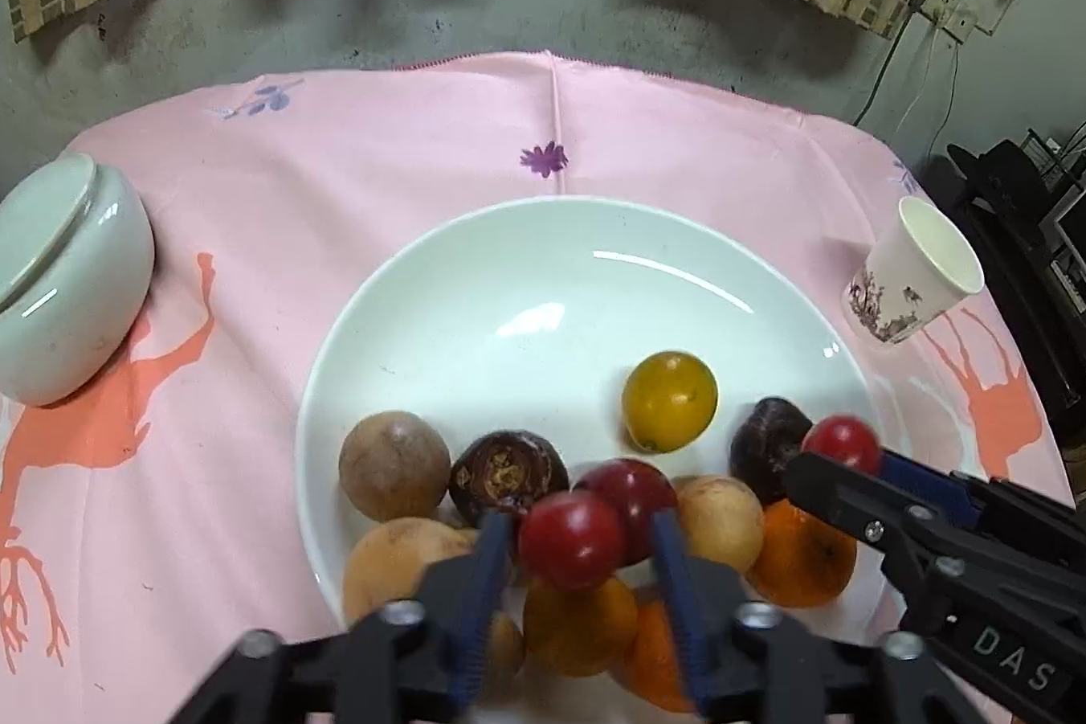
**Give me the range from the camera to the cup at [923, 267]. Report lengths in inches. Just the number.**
8.4

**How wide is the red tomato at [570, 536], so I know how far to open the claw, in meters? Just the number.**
0.025

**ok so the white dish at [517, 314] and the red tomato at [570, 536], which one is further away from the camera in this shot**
white dish

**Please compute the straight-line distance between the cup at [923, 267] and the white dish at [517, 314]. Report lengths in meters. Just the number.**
0.218

